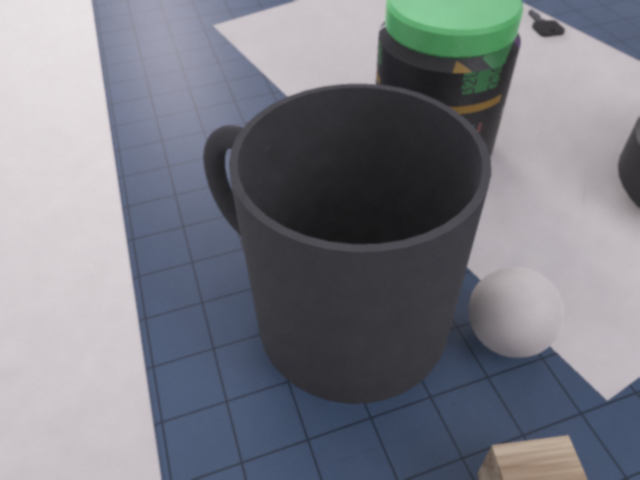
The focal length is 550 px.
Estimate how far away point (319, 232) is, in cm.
28.4
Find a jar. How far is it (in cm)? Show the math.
Location: (453, 55)
Endpoints: (378, 47), (511, 79)
Apparent size = √((511 - 378)² + (79 - 47)²) = 137 px
True size ≈ 7.2 cm
Distance = focal length × true size / apparent size = 550 × 7.2 / 137 = 28.9 cm
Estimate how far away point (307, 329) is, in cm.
20.4
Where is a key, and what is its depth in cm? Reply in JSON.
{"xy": [545, 26], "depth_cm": 45.3}
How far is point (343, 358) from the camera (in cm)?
21.2
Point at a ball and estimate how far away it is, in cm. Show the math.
Location: (516, 312)
Endpoints: (483, 279), (549, 345)
Apparent size = √((549 - 483)² + (345 - 279)²) = 93 px
True size ≈ 3.8 cm
Distance = focal length × true size / apparent size = 550 × 3.8 / 93 = 22.5 cm
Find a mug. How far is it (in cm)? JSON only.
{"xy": [353, 194], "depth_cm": 26.8}
